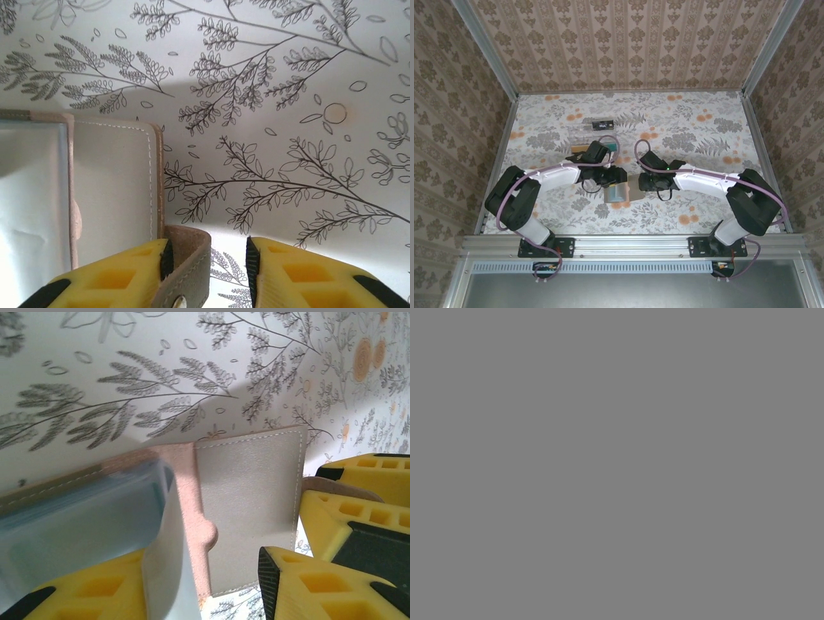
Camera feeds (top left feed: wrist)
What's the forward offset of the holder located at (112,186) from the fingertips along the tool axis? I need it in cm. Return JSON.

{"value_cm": 3.6}

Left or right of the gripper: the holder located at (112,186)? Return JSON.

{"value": "left"}

